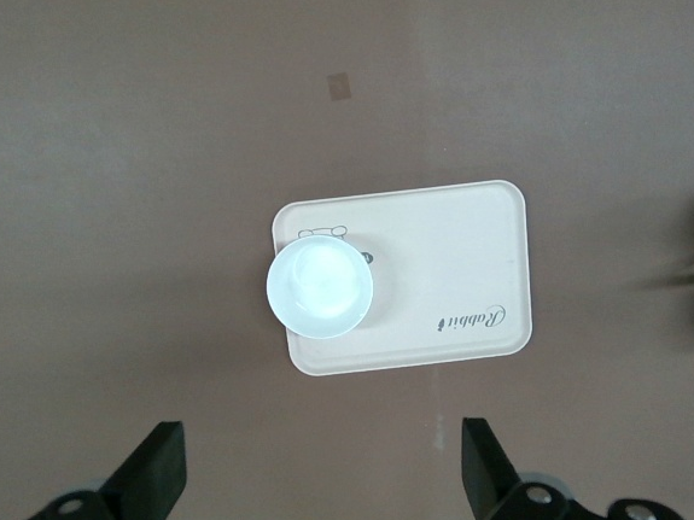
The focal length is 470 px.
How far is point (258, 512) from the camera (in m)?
0.627
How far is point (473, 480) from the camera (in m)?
0.134
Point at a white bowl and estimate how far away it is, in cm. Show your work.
Pixel: (320, 279)
Edge pixels: (267, 287), (372, 287)
Apparent span = 372 - 267 = 105 px
Physical span ~ 11.9 cm
Depth = focal length * physical span / apparent span = 470 * 11.9 / 105 = 53.3 cm
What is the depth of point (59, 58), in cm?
54.1
